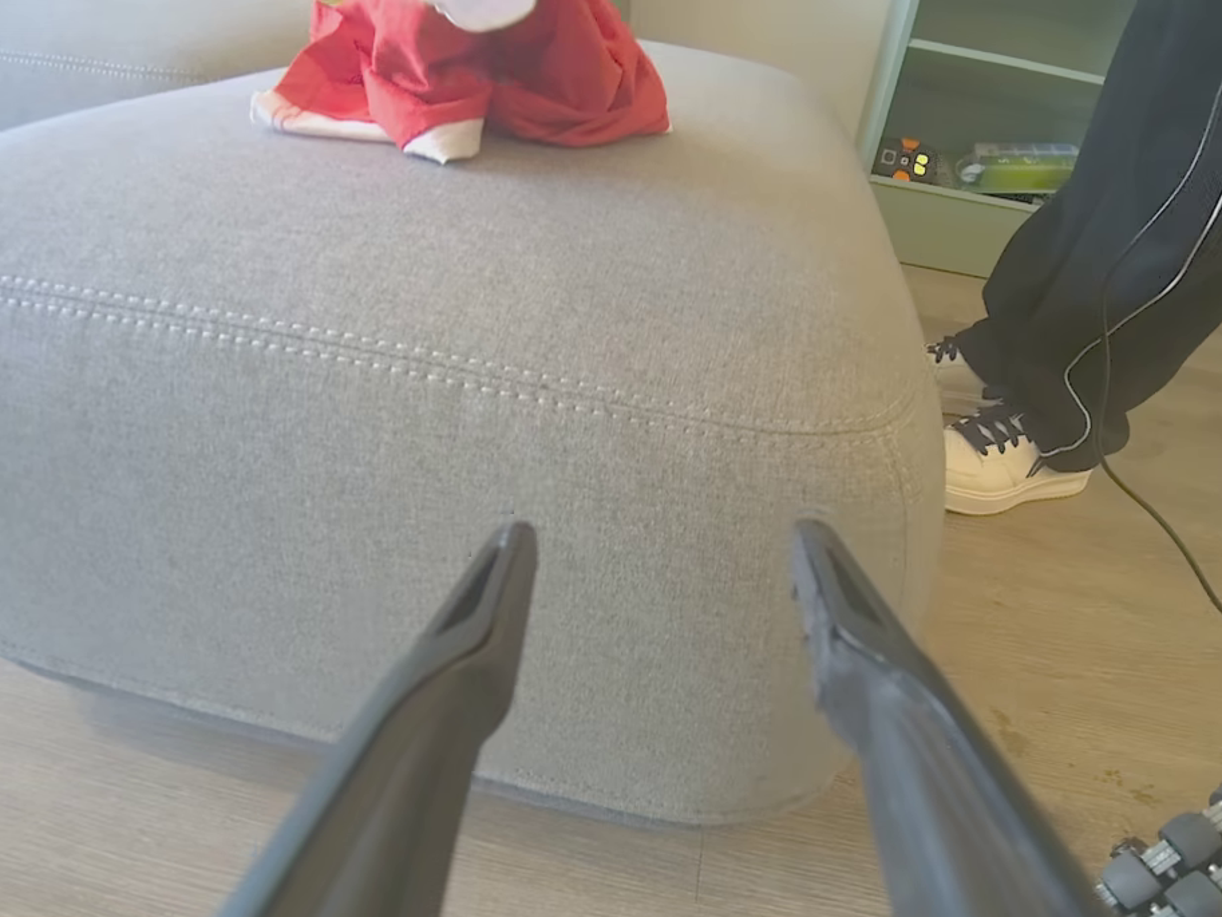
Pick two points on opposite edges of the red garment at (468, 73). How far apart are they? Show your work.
Actual span ≈ 19.2 cm
Edges: (287, 73), (656, 73)
Span in the image = 656 - 287 = 369 px
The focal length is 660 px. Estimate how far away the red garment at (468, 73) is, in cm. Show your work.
Depth = focal length * actual span / span in the image = 660 * 19.2 / 369 = 34.3 cm
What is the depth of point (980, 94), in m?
1.37
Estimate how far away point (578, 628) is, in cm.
25.7
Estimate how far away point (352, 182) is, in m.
0.29
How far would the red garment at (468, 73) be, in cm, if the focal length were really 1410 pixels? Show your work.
Depth = focal length * actual span / span in the image = 1410 * 19.2 / 369 = 73.4 cm
